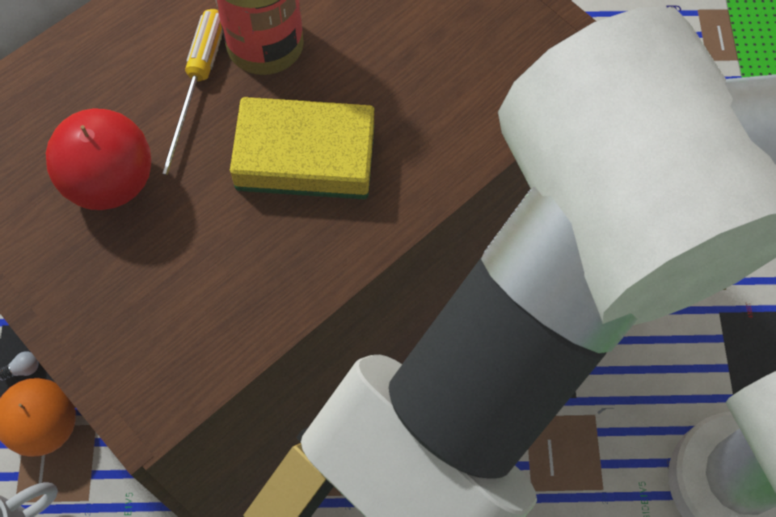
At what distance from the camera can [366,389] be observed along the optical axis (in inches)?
17.57

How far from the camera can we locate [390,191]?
673mm

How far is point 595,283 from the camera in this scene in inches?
15.14

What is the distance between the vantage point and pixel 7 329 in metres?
0.965

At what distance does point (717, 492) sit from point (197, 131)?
54.5cm

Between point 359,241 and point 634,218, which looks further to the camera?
point 359,241

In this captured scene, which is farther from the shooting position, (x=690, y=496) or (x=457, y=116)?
(x=690, y=496)

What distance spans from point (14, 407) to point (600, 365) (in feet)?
1.785

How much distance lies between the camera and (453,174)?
68.0cm

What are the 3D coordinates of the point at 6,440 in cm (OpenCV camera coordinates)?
(-33.7, 16.1, 87.0)

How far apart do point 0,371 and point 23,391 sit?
0.234ft

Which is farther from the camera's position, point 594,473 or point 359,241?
point 594,473

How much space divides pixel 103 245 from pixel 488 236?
0.980 feet

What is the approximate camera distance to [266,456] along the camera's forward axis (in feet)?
2.556

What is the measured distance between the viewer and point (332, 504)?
900 millimetres

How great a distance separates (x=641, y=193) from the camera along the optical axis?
0.364m

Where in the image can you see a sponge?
[303,148]

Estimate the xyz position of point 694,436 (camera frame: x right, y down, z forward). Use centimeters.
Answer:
(27.9, 16.2, 89.5)

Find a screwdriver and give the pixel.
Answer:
[198, 65]
